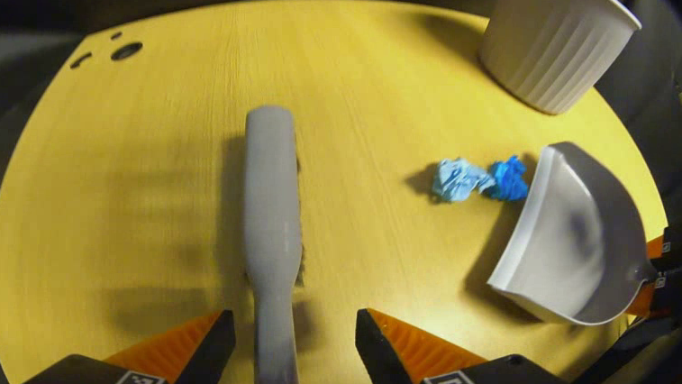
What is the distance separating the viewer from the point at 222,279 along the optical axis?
0.181 m

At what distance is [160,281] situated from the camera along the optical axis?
0.169m

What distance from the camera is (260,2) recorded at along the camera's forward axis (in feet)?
1.239

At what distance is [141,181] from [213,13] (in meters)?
0.346

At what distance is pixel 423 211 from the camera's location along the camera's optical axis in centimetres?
23.8

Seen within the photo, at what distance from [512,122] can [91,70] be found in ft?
1.898

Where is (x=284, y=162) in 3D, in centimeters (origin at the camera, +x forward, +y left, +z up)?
(17.1, 3.4, 2.0)

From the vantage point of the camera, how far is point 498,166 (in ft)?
0.852

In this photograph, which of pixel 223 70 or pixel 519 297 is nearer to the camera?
pixel 519 297

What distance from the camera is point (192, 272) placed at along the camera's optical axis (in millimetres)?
179

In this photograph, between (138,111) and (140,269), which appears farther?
(138,111)

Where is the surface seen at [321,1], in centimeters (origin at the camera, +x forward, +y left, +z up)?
(40.7, 1.9, 38.2)

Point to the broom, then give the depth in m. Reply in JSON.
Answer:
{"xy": [271, 215], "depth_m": 0.152}

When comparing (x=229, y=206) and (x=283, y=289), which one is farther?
(x=229, y=206)

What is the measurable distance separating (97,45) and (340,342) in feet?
1.793

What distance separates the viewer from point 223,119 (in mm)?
249

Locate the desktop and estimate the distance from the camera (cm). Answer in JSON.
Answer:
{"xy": [152, 152], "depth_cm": 21.7}

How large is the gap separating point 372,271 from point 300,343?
7.8cm

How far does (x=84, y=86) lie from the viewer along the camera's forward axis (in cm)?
23.5
